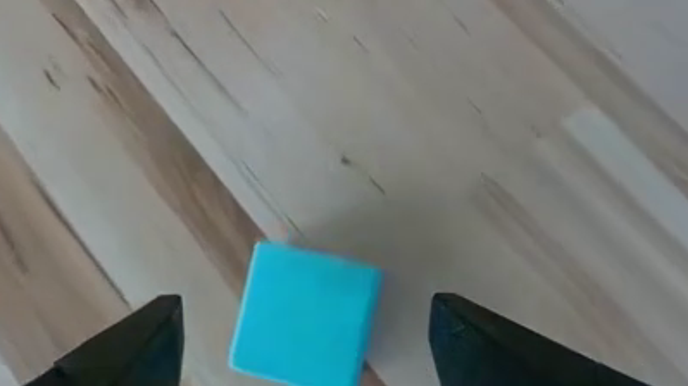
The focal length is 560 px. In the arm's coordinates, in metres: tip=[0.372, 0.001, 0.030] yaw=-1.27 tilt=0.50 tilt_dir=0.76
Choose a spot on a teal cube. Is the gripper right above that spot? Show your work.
Teal cube: at (306, 321)
Going straight down, the gripper lands at: (326, 317)
Offset right in the picture ≈ -0.004 m
Offset up in the picture ≈ -0.001 m
Picture right, in the arm's axes = (cos(yaw), sin(yaw)) = (cos(-1.27), sin(-1.27)) = (0.296, -0.955)
Picture up, in the arm's axes = (-sin(yaw), cos(yaw)) = (0.955, 0.296)
Move = offset right × picture right + offset up × picture up = -0.004 × (0.296, -0.955) + (-0.001) × (0.955, 0.296) = (-0.002, 0.004) m
New position = tip + move = (0.372, 0.001) + (-0.002, 0.004) = (0.370, 0.005) m
Distance to move = √((-0.002)² + 0.004²) = 0.004 m
Lined up (within 0.02 m)? 0.004 < 0.02, so yes
